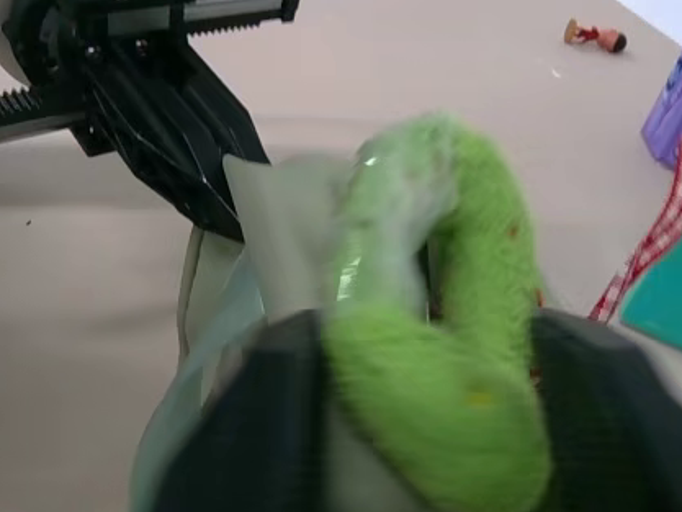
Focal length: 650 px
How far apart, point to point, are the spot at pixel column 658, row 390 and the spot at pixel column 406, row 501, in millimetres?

36 mm.

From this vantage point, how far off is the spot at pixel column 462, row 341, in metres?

0.094 m.

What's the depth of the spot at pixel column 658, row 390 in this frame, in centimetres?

7.4 cm.

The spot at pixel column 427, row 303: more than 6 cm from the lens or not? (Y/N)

Y.

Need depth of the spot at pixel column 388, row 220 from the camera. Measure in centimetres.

10.1 cm.

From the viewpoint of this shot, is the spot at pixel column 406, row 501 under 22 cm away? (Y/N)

Y.

